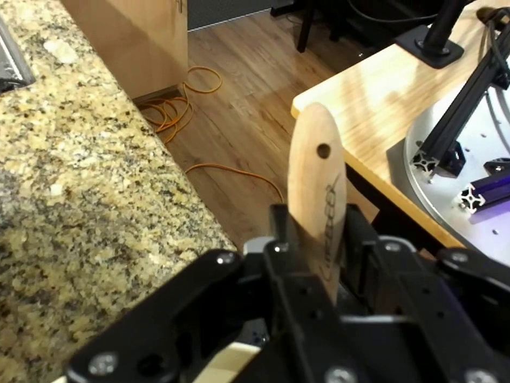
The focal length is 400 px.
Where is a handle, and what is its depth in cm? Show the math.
Location: (316, 184)
Edges: (288, 202), (346, 202)
Size in the image = 346 - 288 = 58 px
Real size ≈ 2.2 cm
Depth = focal length × real size / size in the image = 400 × 2.2 / 58 = 15.2 cm
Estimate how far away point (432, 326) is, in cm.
8.4
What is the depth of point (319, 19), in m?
2.287
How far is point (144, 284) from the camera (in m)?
0.378
